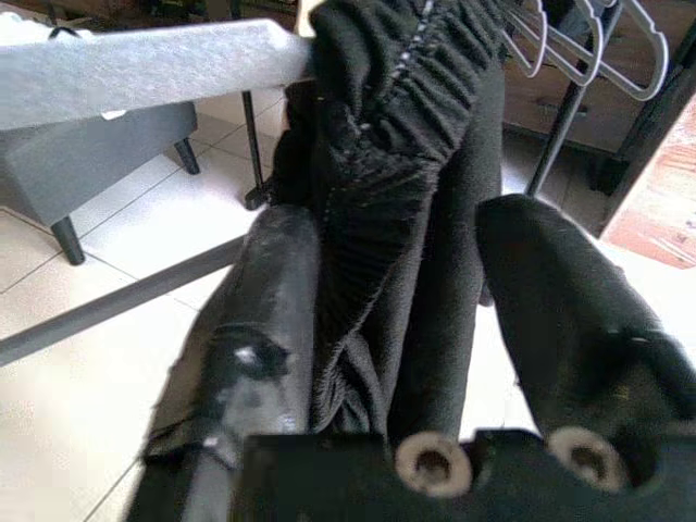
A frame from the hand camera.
[request] How far into the scene is the point at x=473, y=96, counting from the camera, in inches? Return JSON.
[reply] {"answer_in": 4}
[request] Depth reading at the point at x=371, y=151, in inches? Return JSON.
[reply] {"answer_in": 3}
[request] The point at x=581, y=268 is how far from the point at x=473, y=96, in inches? Return JSON.
[reply] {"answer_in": 2}
[request] How far back from the lens is the point at x=239, y=81, in inches? Return JSON.
[reply] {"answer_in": 3}
[request] How much distance separates the camera from the point at x=178, y=413, in inches? Return JSON.
[reply] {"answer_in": 3}
